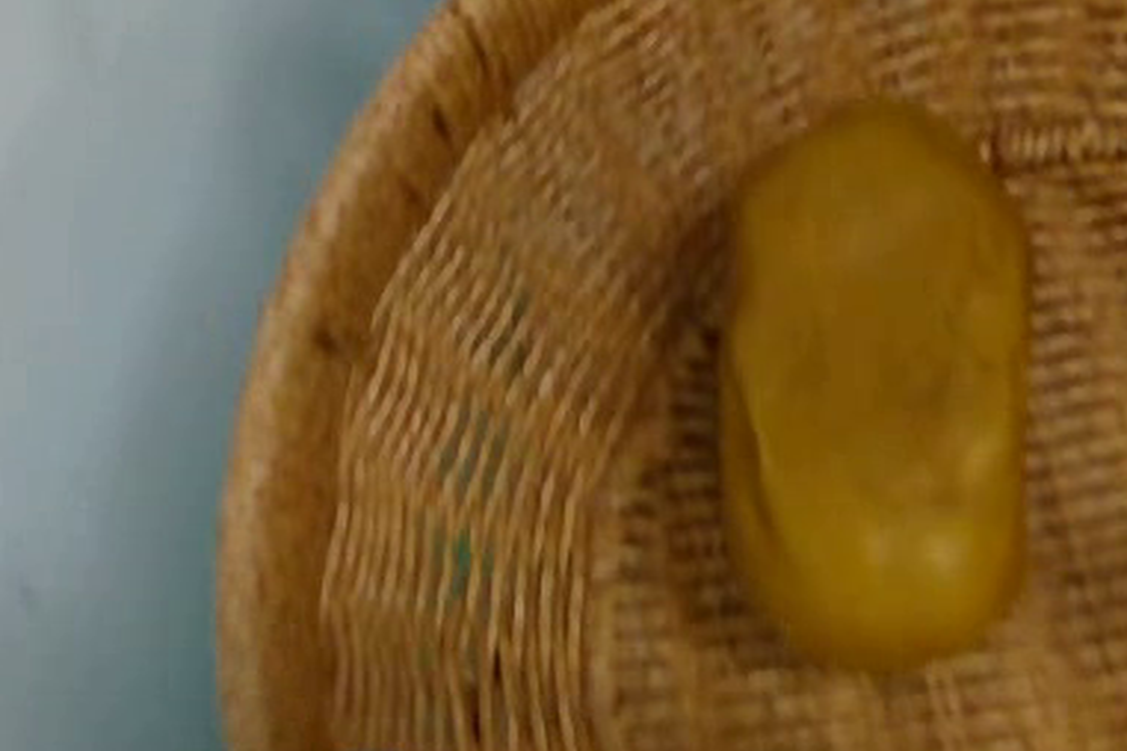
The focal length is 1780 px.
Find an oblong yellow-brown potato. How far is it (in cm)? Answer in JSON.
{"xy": [880, 391], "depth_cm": 25.8}
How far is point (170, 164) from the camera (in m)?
0.464
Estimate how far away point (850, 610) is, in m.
0.261
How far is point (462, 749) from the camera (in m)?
0.305
